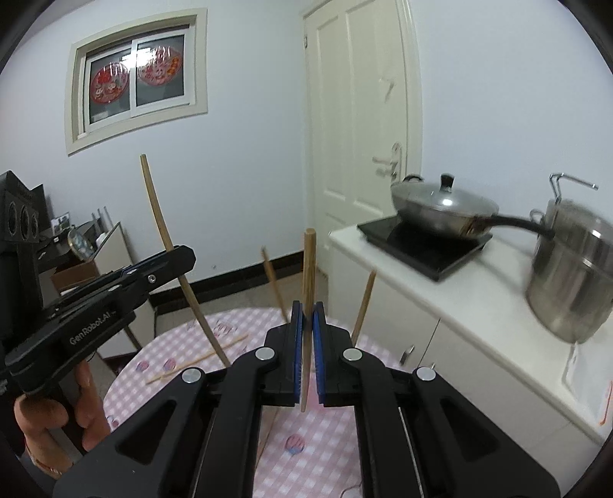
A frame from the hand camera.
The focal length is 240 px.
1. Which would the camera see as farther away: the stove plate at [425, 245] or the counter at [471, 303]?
The stove plate.
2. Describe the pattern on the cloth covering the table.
The cloth is pale with small pinkish-purple motifs repeated across it.
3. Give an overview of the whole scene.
A room with white walls has a closed white door at the back and a small window with red decorations high on the left. A white counter on the right holds a lidded pan on a black cooking plate and a shiny metal pot. Black gripper parts and several slender wooden sticks fill the foreground, in front of a table with a patterned cloth.
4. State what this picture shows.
It shows a kitchen area seen past black gripper parts, with thin wooden sticks over a cloth-covered table and cookware on a white counter.
